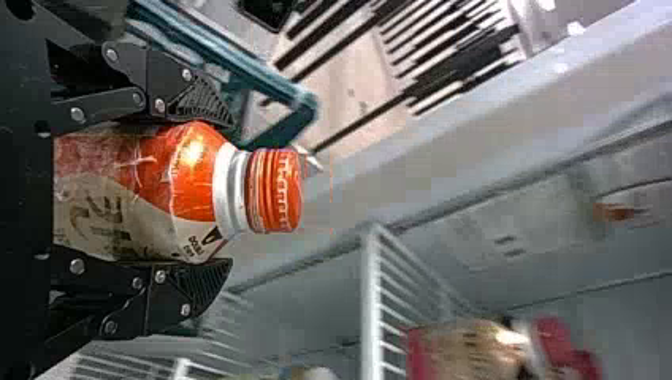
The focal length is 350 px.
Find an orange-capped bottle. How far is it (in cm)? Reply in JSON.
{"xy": [162, 192], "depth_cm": 13.4}
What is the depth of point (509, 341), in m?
0.27
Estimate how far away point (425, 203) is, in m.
0.36
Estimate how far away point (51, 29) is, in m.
0.09
